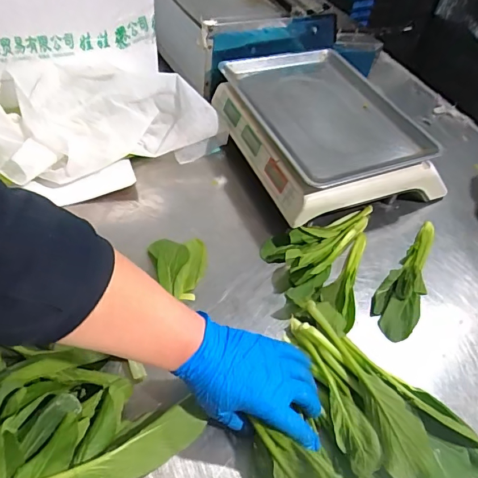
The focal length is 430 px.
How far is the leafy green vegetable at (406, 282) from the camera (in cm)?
61.9
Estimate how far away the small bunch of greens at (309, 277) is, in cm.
62.4
